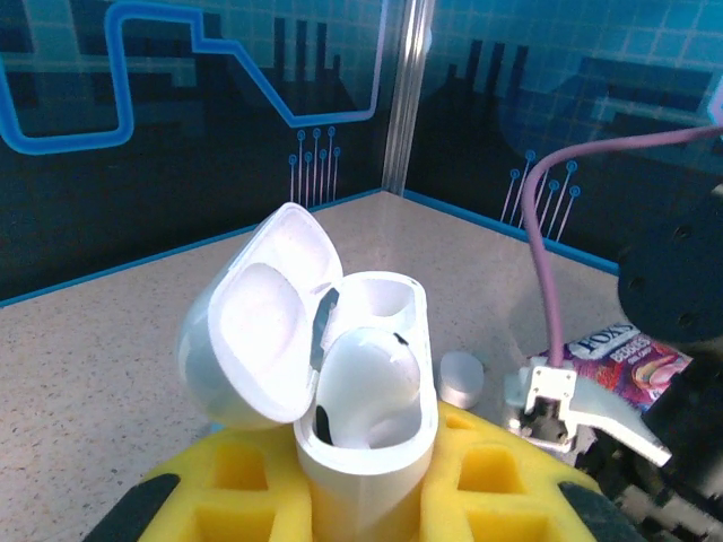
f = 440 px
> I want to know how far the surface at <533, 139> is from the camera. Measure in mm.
771 millimeters
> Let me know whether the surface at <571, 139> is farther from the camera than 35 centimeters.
yep
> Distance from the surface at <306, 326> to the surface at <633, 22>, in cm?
78.0 centimeters
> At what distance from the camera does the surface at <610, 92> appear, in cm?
67.4 centimeters
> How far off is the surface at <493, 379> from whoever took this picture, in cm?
43.7 centimeters
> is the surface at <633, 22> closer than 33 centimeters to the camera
nope
